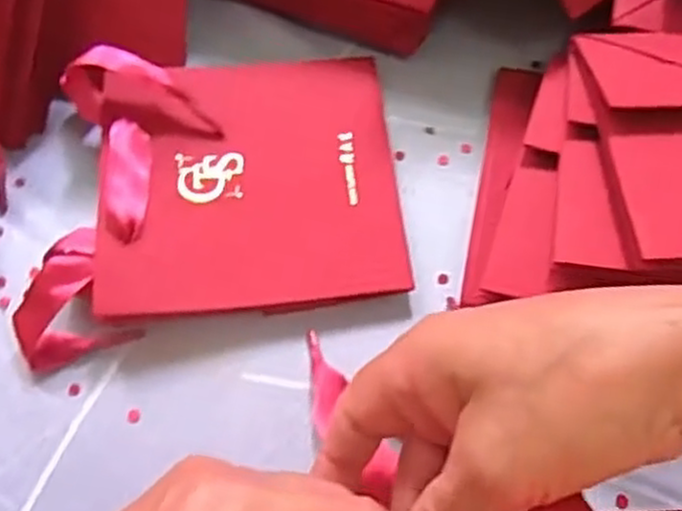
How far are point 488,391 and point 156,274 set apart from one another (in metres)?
0.18

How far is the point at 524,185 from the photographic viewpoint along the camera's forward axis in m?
0.33

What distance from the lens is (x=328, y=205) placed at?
0.36 metres

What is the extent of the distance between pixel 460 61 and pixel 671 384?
25.5 centimetres

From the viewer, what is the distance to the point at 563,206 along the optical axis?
0.32 metres

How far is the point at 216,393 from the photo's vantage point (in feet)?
1.08

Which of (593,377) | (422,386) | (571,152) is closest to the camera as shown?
(593,377)

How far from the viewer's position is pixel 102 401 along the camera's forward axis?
0.33m

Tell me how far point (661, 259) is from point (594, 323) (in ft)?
0.29

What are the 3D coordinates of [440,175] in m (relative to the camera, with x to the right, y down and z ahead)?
(0.049, -0.040, 0.375)

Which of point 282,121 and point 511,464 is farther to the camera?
point 282,121

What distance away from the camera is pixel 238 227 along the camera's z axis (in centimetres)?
35.4

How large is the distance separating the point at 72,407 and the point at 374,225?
155mm

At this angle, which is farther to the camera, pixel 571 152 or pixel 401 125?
pixel 401 125

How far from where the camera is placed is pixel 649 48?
0.34 metres

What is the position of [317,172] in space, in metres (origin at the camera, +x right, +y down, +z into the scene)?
(-0.011, -0.040, 0.368)

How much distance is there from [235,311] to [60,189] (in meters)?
0.12

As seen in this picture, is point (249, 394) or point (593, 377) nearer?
point (593, 377)

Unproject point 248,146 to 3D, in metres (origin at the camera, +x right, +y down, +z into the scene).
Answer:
(-0.045, -0.053, 0.375)

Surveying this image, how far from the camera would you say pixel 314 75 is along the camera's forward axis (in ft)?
1.31

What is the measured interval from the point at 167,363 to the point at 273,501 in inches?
6.01

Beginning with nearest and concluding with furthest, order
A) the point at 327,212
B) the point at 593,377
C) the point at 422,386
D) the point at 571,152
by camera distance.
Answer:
the point at 593,377, the point at 422,386, the point at 571,152, the point at 327,212

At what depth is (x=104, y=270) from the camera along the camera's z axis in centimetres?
33.4
